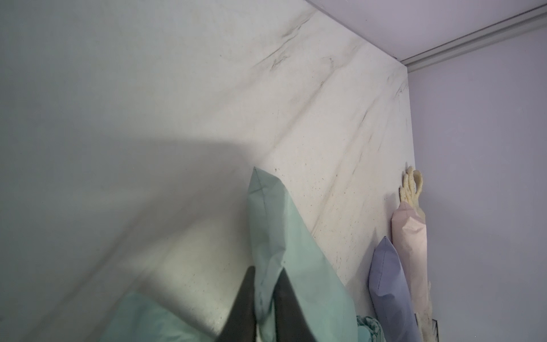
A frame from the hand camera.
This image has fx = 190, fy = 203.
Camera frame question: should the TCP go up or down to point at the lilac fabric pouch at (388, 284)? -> down
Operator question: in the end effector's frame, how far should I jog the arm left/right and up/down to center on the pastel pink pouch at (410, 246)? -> 240 millimeters right / 169 millimeters down
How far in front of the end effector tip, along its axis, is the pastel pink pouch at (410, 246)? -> 173 millimeters
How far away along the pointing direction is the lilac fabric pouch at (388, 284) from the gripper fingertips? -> 99 millimeters
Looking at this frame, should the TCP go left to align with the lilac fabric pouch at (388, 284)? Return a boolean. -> false
